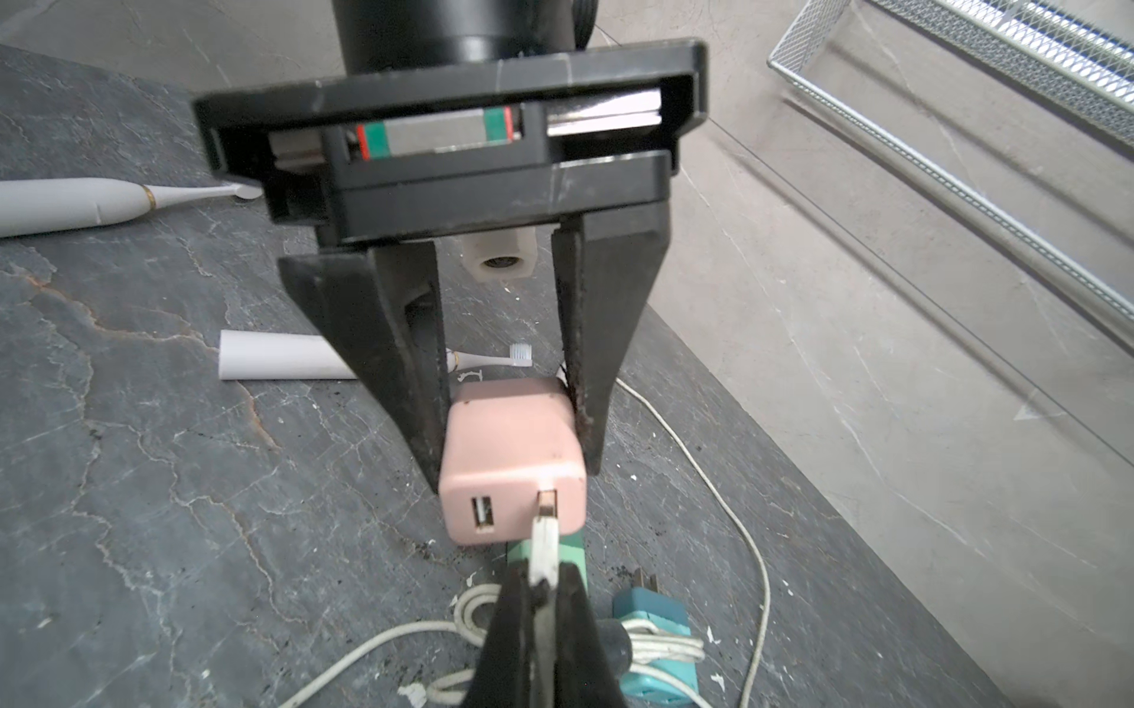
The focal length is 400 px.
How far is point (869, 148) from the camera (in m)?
0.446
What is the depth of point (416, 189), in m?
0.076
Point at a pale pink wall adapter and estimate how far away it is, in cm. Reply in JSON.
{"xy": [514, 453], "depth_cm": 11.0}
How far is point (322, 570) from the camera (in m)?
0.182
